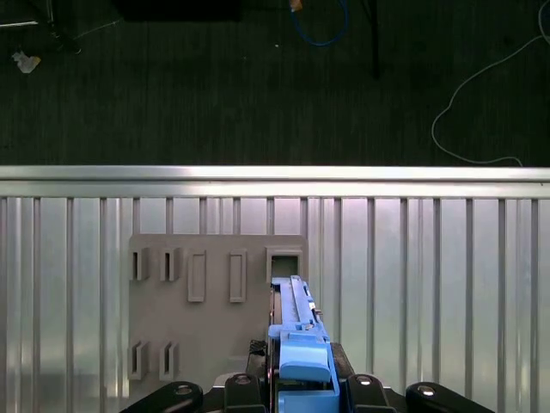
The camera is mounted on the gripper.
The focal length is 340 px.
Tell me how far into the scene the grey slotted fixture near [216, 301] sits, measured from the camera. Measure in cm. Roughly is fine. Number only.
39
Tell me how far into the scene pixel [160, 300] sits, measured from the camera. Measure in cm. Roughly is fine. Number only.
39
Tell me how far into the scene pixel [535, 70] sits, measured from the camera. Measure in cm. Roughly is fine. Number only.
126
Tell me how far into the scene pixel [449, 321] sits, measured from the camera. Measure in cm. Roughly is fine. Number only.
41
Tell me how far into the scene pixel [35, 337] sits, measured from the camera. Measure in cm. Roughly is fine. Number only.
40
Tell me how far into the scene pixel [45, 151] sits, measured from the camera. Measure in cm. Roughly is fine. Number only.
121
